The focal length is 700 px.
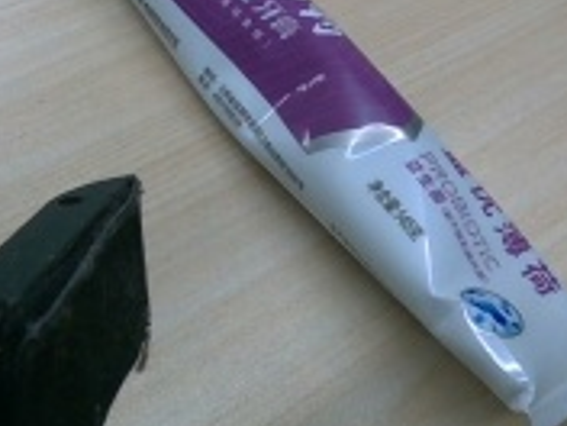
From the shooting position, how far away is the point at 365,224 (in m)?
0.144

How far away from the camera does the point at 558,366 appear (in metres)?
0.128

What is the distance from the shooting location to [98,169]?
177 mm

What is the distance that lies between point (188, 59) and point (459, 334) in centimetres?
10.0

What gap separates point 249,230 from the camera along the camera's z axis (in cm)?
16.8

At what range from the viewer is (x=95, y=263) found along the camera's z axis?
8.1 centimetres

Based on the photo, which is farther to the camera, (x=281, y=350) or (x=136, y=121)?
(x=136, y=121)

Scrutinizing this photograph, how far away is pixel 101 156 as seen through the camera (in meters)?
0.179

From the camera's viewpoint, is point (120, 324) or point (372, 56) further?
point (372, 56)

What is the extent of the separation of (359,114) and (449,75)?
5.6cm

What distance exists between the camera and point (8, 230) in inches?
6.57

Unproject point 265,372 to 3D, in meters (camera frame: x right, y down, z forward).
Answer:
(-0.003, 0.033, 0.149)

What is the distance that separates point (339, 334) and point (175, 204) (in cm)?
5.0

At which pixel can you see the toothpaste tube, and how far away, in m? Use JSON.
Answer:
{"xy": [307, 101], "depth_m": 0.158}

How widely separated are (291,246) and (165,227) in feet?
0.098

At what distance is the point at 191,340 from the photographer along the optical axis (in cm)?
15.3

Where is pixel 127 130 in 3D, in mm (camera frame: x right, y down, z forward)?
(-40, -21, 184)

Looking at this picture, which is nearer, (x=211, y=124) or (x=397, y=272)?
(x=397, y=272)
